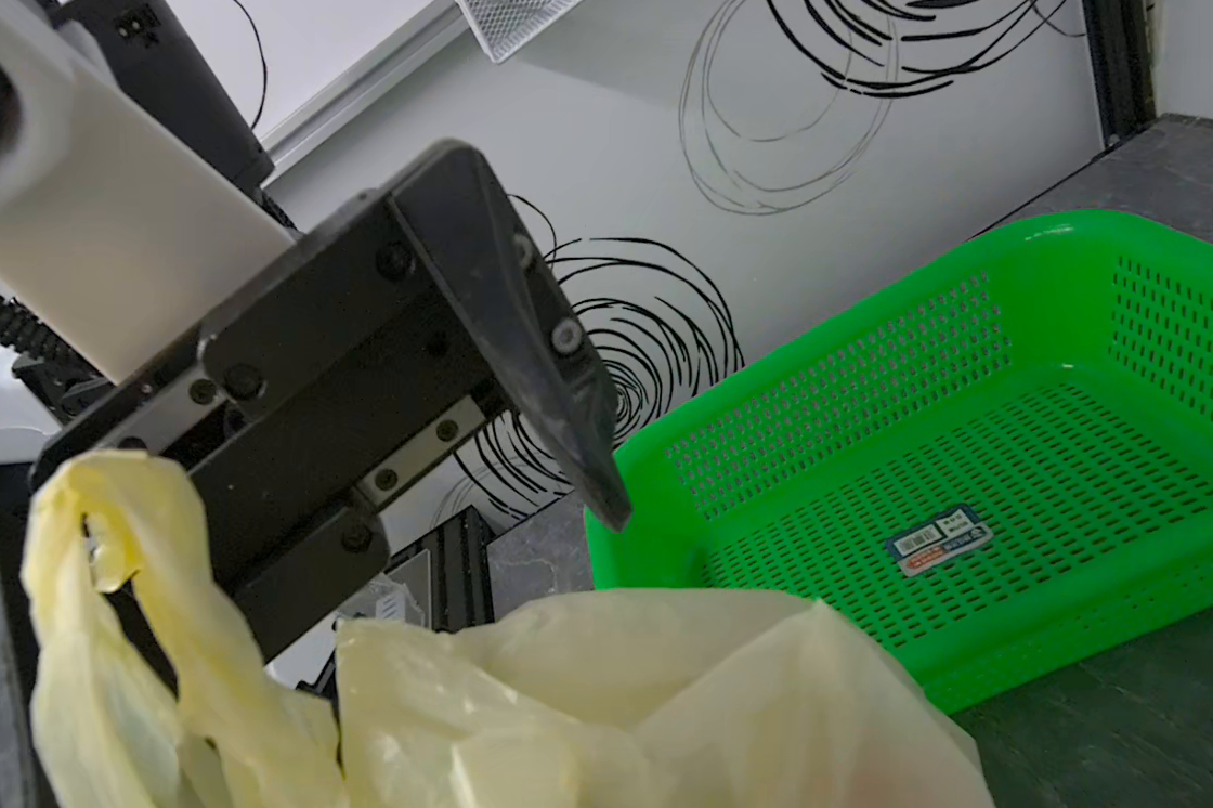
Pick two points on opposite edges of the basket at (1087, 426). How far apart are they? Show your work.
True span ≈ 25.4 cm
Edges: (929, 264), (1097, 652)
Span in the image = √((1097 − 929)² + (652 − 264)²) = 423 px
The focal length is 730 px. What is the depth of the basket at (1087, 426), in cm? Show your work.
Depth = focal length × true span / span in the image = 730 × 25.4 / 423 = 43.8 cm
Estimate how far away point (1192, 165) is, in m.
0.569
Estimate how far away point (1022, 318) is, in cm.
49.4
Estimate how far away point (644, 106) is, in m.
0.640
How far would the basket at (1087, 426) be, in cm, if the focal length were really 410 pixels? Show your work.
Depth = focal length × true span / span in the image = 410 × 25.4 / 423 = 24.6 cm
